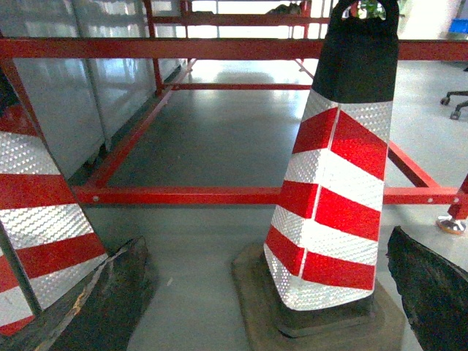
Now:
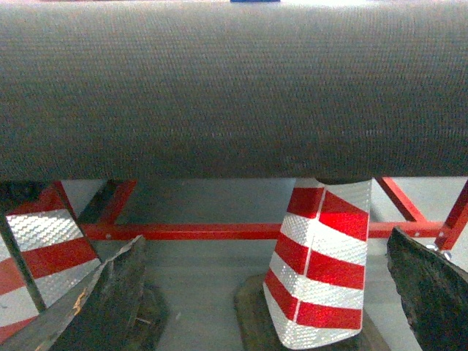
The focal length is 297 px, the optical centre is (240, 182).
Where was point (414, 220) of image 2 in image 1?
[427, 186]
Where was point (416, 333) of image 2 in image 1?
on the gripper
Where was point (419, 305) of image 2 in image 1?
on the gripper
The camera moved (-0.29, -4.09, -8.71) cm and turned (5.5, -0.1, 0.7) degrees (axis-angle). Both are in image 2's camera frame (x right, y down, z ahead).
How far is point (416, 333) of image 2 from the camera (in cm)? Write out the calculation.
Match in image 1: it moves with the camera, so can't triangulate
Depth by eye ≈ 8.7 cm
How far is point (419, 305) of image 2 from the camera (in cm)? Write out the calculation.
Match in image 1: it moves with the camera, so can't triangulate
Depth by eye ≈ 8.5 cm
